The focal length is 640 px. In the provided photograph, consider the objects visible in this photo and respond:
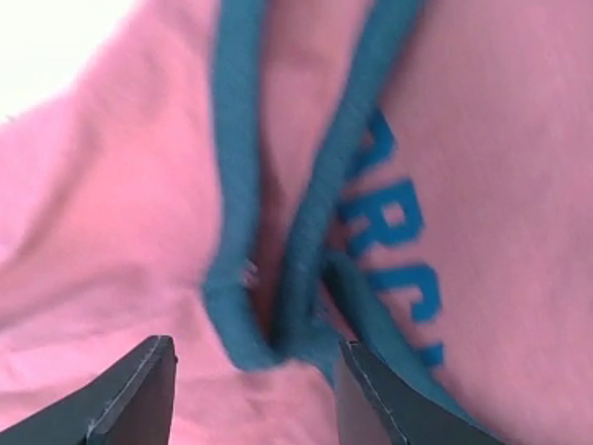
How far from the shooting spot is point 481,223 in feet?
0.635

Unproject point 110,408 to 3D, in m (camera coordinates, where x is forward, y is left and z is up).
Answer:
(0.097, 0.029, -0.029)

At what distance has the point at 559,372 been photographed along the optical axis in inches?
7.29

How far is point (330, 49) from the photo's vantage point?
0.694 ft

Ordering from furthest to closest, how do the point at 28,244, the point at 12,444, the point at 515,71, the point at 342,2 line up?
1. the point at 28,244
2. the point at 342,2
3. the point at 515,71
4. the point at 12,444

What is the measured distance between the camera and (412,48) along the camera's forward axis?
0.201 metres

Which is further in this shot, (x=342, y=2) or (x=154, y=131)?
(x=154, y=131)

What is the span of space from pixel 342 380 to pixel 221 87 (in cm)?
10.7

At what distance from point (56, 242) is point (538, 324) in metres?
0.188

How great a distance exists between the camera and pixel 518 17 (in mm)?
188

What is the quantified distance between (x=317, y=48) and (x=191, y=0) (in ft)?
0.155

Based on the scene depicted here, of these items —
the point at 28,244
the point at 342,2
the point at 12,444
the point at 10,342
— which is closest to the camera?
the point at 12,444

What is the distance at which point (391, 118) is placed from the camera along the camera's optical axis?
20.4 centimetres

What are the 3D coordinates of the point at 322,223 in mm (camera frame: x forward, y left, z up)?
(200, -8, -1)

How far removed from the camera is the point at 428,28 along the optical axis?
0.198 metres

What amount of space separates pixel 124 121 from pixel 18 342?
9.1 cm

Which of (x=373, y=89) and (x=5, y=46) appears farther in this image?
(x=5, y=46)

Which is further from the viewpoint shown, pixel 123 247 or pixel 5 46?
pixel 5 46

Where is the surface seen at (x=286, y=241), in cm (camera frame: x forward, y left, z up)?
(20.7, 0.3, -0.6)

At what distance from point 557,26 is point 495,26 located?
0.016 m

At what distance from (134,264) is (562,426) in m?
0.160

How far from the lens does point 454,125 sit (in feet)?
0.643

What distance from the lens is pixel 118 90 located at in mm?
239
